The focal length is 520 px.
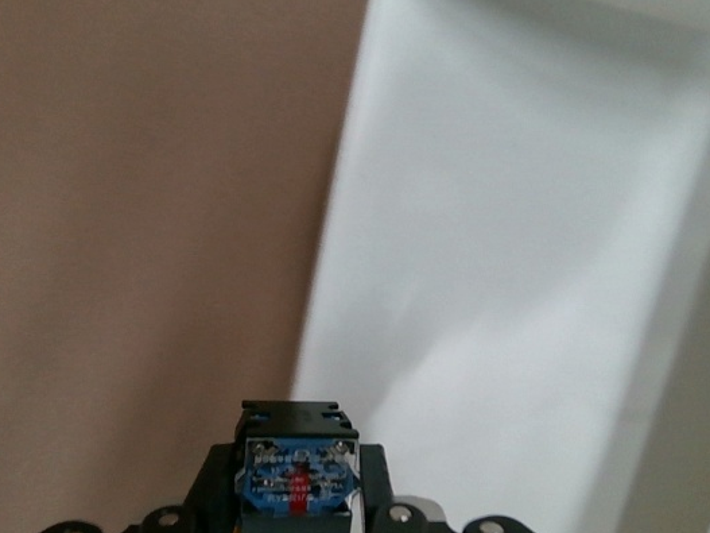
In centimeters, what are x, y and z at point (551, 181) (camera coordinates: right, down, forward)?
(7.9, -3.4, 21.4)

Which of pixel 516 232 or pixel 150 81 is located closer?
pixel 516 232

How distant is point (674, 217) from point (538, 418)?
10.4cm

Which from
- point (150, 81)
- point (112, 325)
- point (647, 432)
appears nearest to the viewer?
point (647, 432)

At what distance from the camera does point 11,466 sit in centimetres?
33.1

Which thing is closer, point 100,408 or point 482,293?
point 482,293

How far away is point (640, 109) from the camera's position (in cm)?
21.6

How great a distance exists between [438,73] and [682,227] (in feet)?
0.410

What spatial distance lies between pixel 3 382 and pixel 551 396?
0.325 metres

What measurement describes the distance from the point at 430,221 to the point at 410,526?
12.4 centimetres

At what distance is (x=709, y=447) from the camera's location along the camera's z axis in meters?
0.237

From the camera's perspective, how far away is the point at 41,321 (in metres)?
0.316

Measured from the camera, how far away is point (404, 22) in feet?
0.627

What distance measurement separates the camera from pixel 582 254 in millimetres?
223

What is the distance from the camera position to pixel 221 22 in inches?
11.82

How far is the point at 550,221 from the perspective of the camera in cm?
21.7

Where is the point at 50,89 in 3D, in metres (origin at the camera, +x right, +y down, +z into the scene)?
(-0.174, -0.101, 0.290)

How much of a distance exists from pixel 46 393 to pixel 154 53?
22.3cm

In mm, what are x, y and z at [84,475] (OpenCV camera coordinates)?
(-185, 142, 341)

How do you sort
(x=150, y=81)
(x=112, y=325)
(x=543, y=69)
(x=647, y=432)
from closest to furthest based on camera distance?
(x=543, y=69) → (x=647, y=432) → (x=150, y=81) → (x=112, y=325)

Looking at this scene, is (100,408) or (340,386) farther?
(100,408)

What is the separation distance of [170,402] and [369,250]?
0.688ft

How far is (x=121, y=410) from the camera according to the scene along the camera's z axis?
0.336 metres
